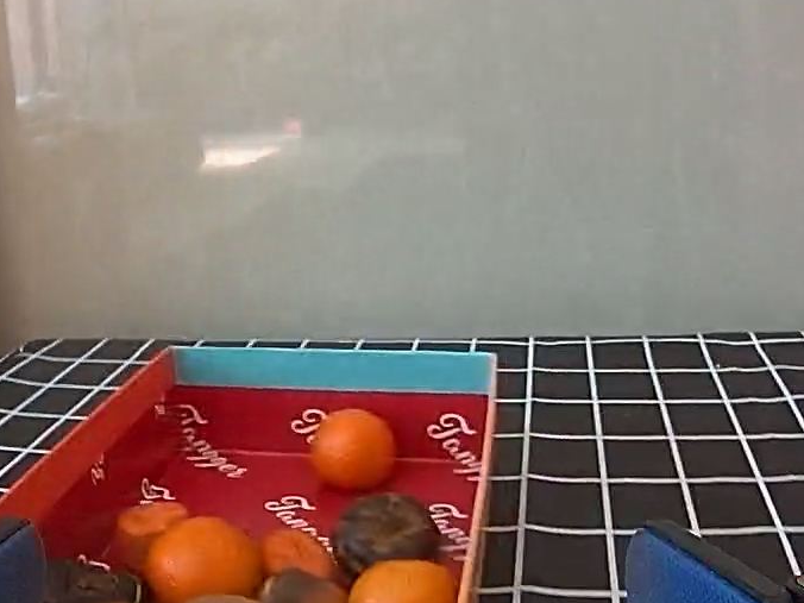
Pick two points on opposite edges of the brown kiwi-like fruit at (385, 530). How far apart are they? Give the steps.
Physical size ≈ 3.9 cm
Edges: (332, 543), (432, 519)
Apparent size = sqrt((432 - 332)^2 + (543 - 519)^2) = 103 px
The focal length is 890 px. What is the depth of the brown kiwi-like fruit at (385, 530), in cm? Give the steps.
Depth = focal length * physical size / apparent size = 890 * 3.9 / 103 = 33.7 cm
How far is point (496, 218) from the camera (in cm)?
60.1
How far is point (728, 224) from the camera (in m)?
0.57
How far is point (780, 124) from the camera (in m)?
0.54
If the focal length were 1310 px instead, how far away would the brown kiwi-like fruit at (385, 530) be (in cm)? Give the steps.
Depth = focal length * physical size / apparent size = 1310 * 3.9 / 103 = 49.6 cm
